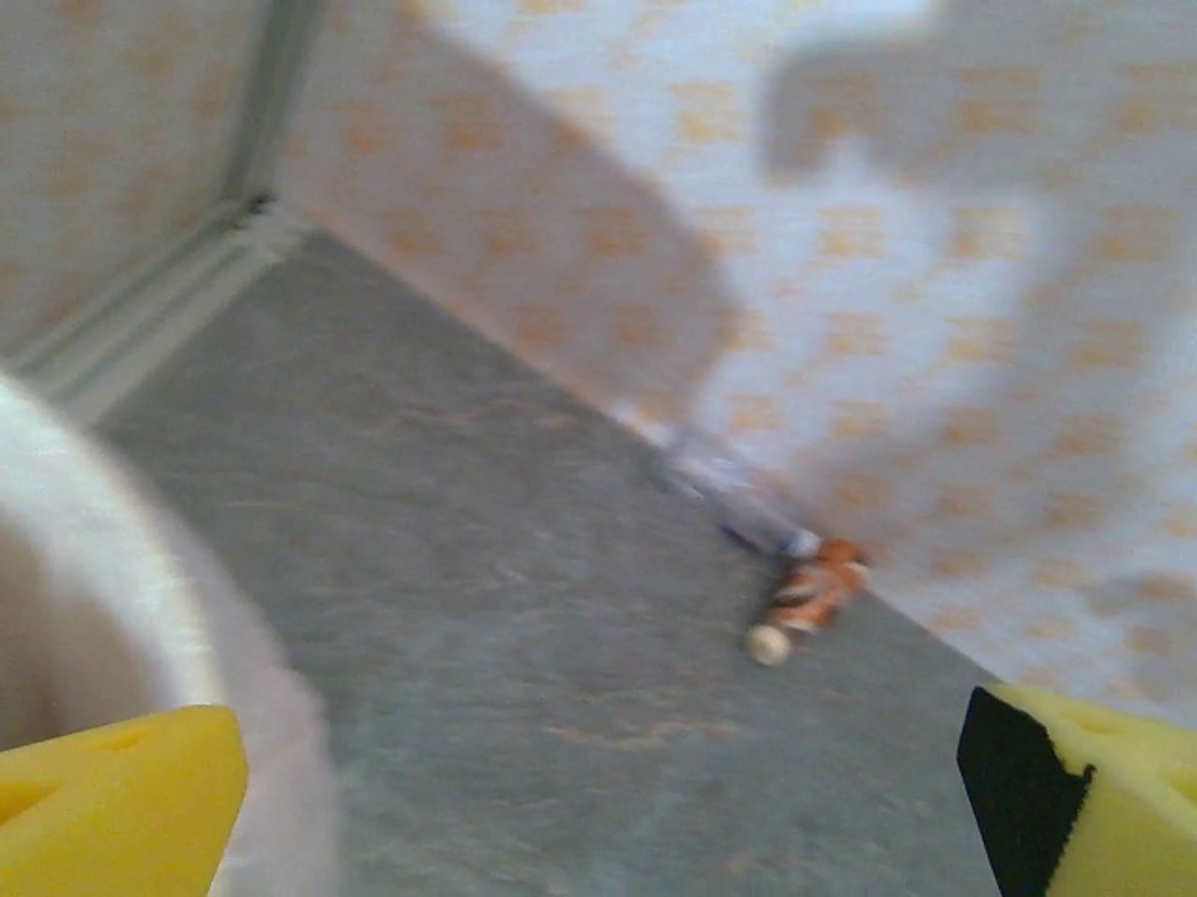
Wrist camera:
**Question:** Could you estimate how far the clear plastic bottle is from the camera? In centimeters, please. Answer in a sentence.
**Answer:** That's 72.6 centimetres.

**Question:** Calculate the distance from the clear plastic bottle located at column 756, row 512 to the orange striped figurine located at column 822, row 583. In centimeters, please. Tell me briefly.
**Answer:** Roughly 9.1 centimetres.

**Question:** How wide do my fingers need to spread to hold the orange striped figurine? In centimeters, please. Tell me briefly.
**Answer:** About 5.3 centimetres across.

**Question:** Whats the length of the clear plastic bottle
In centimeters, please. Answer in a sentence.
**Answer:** I'd say 18.2 centimetres.

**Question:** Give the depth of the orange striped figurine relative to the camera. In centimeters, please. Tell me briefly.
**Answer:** About 70.3 centimetres from the camera.

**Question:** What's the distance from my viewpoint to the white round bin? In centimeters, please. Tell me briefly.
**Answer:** 19.7 centimetres from the camera.

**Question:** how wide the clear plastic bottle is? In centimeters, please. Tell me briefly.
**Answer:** About 6.5 centimetres across.

